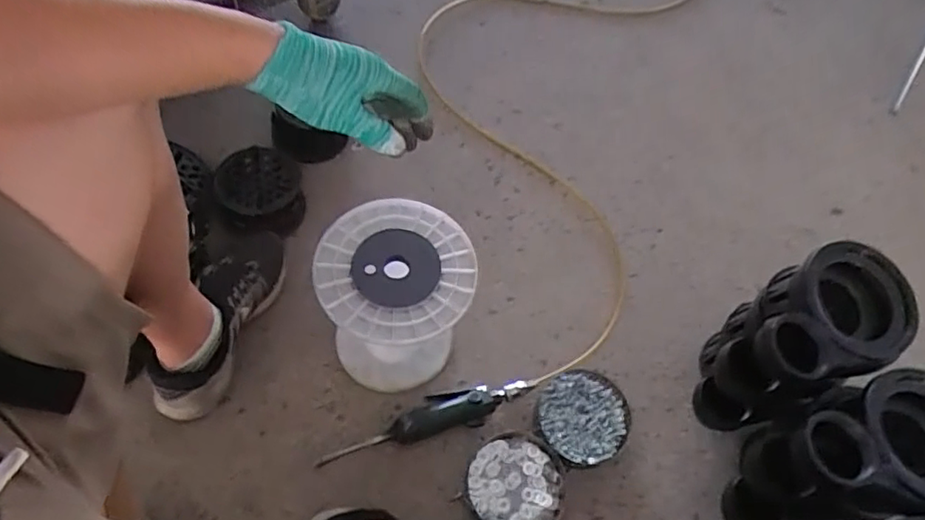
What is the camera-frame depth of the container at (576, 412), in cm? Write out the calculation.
Edge pixels: (581, 368), (582, 468)
Real size across the line of sight ~ 14.5 cm
Apparent size = sqrt((582 - 581)**2 + (468 - 368)**2) = 100 px
Focal length ~ 590 px
Distance from the camera = focal length * real size / apparent size = 590 * 14.5 / 100 = 85.5 cm
